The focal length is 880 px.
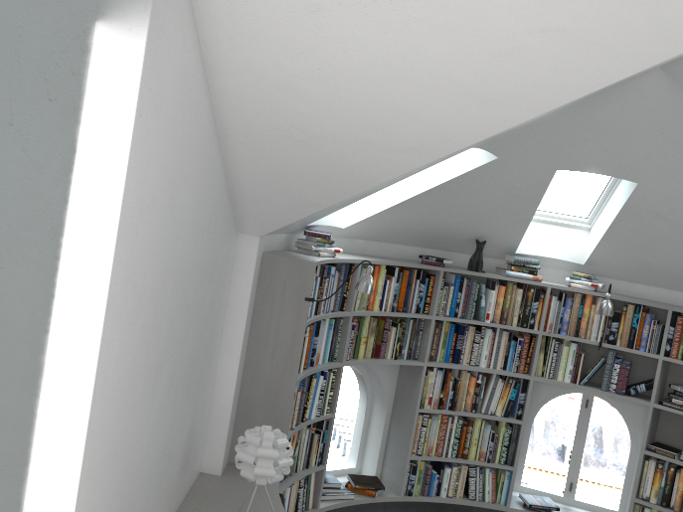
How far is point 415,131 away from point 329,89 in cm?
43

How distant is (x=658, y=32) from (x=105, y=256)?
1.86 metres

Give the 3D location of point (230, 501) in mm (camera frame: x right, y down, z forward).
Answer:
(-629, 1384, 4963)

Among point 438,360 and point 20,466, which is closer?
point 20,466

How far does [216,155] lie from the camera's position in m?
4.05

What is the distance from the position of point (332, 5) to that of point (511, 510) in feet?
18.0

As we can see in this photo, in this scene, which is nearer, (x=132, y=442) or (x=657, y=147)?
(x=132, y=442)

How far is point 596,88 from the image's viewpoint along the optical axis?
3.18 meters

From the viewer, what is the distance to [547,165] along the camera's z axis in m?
6.25

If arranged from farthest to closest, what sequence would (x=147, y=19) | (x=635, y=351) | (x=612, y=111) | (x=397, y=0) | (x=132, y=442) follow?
(x=635, y=351)
(x=612, y=111)
(x=132, y=442)
(x=397, y=0)
(x=147, y=19)

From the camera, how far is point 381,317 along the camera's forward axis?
6840 mm

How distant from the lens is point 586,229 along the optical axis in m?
7.38

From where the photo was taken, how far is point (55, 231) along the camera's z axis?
2633mm

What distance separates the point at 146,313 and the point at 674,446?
543 centimetres

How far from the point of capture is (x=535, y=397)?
25.1 ft

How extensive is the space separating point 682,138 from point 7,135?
448 cm

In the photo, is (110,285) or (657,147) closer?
(110,285)

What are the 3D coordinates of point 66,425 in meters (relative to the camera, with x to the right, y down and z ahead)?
(-0.84, 0.52, 2.67)

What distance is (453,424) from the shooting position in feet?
23.9

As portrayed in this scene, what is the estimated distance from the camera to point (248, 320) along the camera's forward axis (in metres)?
5.38

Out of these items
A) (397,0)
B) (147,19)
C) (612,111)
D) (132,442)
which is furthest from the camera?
(612,111)

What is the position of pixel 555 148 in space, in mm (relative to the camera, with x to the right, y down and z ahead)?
(1453, -732, 6055)

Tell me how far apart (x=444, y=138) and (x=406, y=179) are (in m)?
2.61
